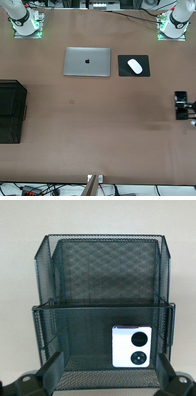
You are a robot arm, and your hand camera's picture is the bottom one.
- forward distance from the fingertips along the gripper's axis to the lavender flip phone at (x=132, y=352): 13cm
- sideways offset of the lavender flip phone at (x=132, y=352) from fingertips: right: 3cm
